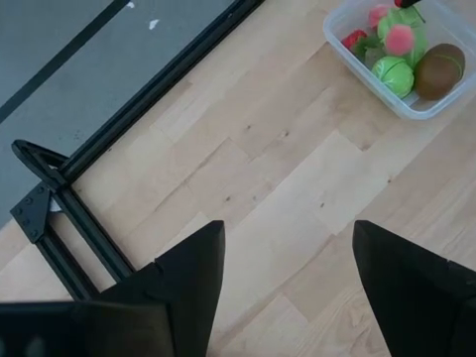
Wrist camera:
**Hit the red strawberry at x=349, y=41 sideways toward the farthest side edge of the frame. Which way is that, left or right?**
left

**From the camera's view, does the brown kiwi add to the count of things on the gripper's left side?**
no

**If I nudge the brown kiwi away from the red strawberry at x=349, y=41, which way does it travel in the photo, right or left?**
right

